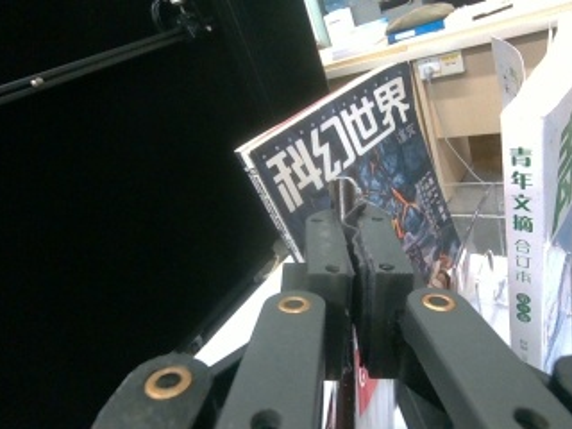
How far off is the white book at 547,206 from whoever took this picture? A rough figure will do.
17 cm
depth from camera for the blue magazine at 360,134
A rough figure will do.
32 cm
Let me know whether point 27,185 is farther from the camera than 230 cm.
no
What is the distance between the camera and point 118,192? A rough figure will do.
112 cm
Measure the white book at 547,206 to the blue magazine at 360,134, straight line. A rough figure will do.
17 cm
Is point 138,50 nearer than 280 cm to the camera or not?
yes
